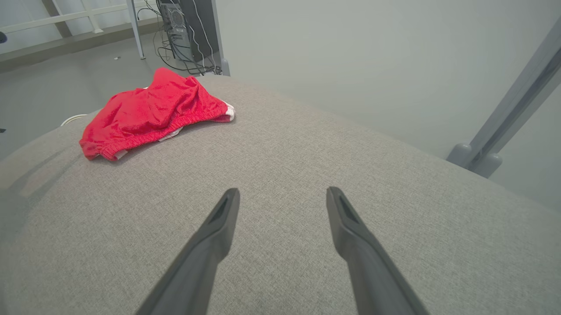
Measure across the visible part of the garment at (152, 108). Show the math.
Physical size ≈ 19.3 cm
Opposite edges: (83, 132), (207, 91)
Size in the image = √((207 − 83)² + (132 − 91)²) = 131 px
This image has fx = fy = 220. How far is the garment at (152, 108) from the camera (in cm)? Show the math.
Depth = focal length × physical size / size in the image = 220 × 19.3 / 131 = 32.4 cm
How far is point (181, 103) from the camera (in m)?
0.339
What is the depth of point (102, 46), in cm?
214.7
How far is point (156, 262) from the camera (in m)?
0.198
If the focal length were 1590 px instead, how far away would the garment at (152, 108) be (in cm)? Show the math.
Depth = focal length × physical size / size in the image = 1590 × 19.3 / 131 = 234.3 cm
